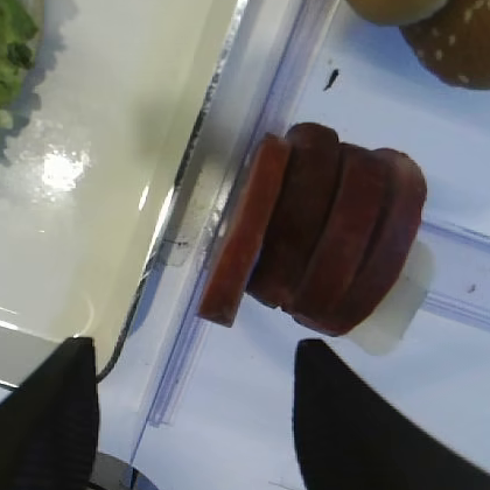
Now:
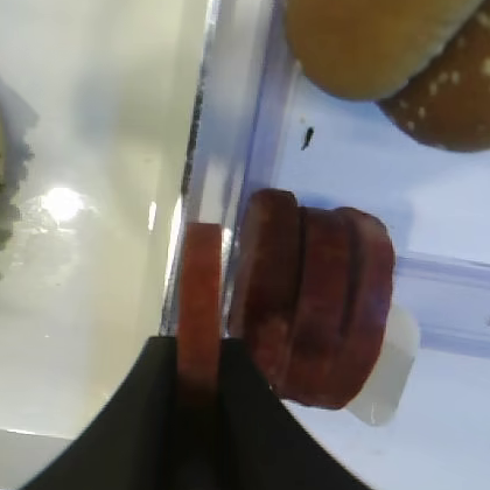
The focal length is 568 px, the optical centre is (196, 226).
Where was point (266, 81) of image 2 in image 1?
[302, 16]
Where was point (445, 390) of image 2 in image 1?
[413, 354]
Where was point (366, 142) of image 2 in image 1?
[385, 95]
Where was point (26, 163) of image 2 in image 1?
[57, 54]
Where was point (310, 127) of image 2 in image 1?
[336, 69]
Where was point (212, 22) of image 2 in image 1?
out of view
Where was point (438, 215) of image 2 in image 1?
[439, 179]
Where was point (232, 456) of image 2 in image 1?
on the gripper
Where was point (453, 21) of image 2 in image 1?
out of view
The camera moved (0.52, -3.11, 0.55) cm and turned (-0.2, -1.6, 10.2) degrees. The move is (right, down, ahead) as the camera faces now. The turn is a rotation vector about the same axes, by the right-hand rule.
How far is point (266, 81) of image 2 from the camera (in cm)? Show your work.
In image 1: (302, 16)
Lens distortion: small
Corrected for the turn = (302, 16) rotated by (0.2, 1.6, -10.2) degrees = (279, -4)
Disparity in y = -4 - 81 = -85 px
Pixels from centre = -4 - 226 = -230 px
Depth = (focal length · move down - pixels from centre · move ahead) / disparity = (568 · (-3.11) - (-230) · 0.55) / (-85) = (-1766.48 - (-126.5)) / (-85) = -1639.98 / (-85) = 19.3 cm
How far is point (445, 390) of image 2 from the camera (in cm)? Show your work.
In image 1: (413, 354)
Lens distortion: small
Corrected for the turn = (413, 354) rotated by (0.2, 1.6, -10.2) degrees = (451, 311)
Disparity in y = 311 - 390 = -79 px
Pixels from centre = 311 - 226 = 85 px
Depth = (focal length · move down - pixels from centre · move ahead) / disparity = (568 · (-3.11) - 85 · 0.55) / (-79) = (-1766.48 - 46.75) / (-79) = -1813.23 / (-79) = 23.0 cm
